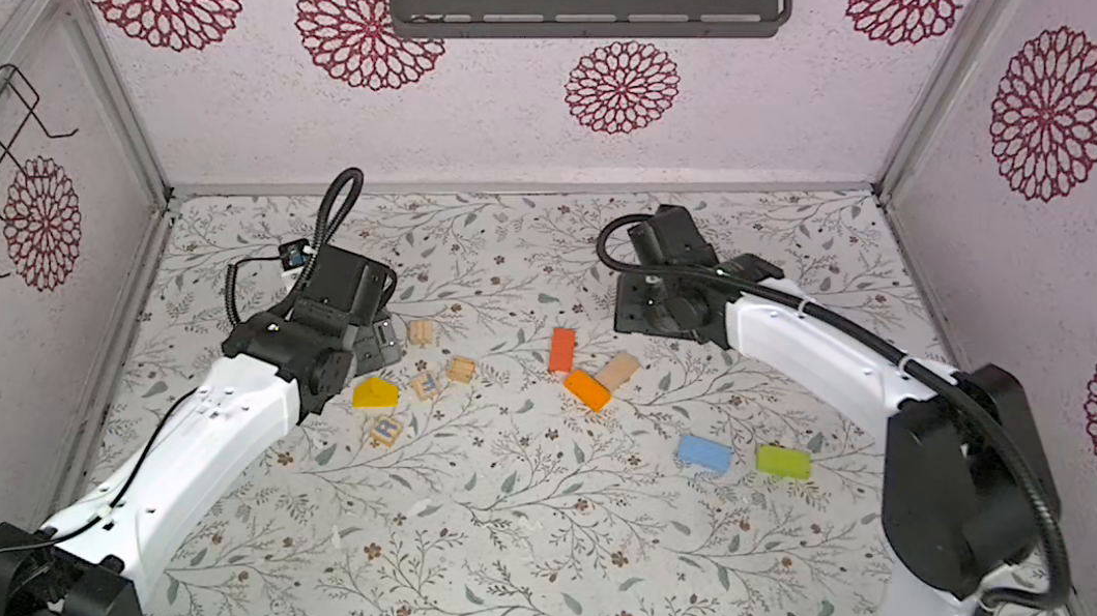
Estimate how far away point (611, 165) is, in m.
1.268
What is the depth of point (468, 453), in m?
0.952
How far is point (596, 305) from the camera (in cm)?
110.1
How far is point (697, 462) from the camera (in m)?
0.942
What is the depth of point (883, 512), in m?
0.536
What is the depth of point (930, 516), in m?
0.491
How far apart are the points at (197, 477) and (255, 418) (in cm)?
5.9
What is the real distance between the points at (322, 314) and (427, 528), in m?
0.368
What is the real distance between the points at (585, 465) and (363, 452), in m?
0.275
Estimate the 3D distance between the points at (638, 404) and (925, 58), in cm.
65.3
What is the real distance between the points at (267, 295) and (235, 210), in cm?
18.9
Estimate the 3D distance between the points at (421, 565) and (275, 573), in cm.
16.3
